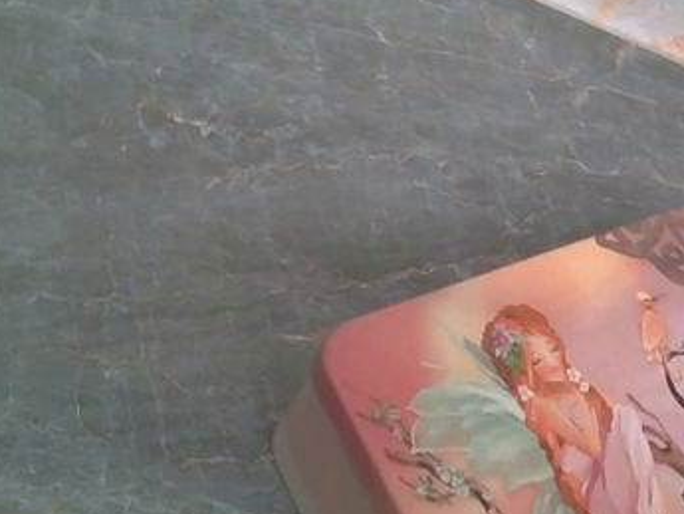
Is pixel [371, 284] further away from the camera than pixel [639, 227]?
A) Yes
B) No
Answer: A)
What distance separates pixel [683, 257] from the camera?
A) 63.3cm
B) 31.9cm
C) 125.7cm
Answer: B)
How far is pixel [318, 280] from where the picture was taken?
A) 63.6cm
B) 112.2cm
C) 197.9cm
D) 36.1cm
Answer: D)
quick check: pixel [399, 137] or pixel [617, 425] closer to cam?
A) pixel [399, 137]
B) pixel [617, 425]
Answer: B)
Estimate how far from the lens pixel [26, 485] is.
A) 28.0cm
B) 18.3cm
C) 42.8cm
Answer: A)
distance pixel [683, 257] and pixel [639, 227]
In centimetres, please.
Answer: 2.3cm
